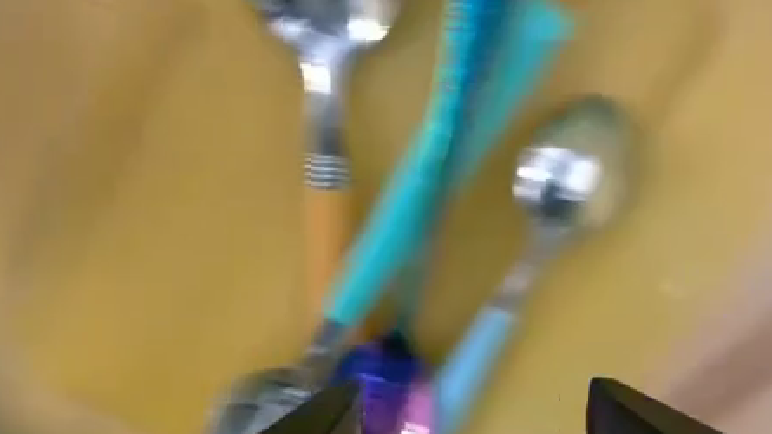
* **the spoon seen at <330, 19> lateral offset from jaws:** Left: 36 millimetres.
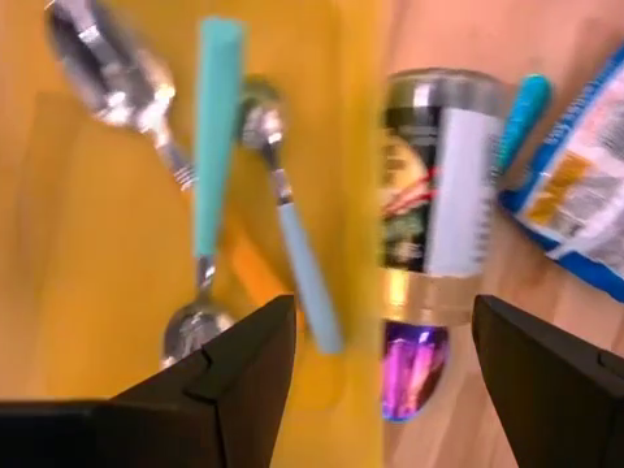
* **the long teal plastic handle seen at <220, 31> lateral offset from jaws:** Left: 68 millimetres.
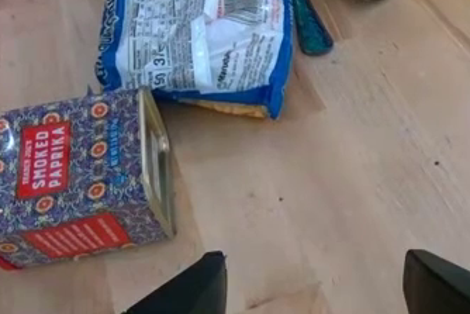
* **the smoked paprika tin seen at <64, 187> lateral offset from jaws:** Left: 100 millimetres.
